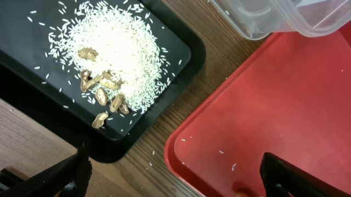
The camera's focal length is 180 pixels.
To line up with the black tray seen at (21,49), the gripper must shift left.
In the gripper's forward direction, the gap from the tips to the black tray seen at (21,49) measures 14.6 centimetres.
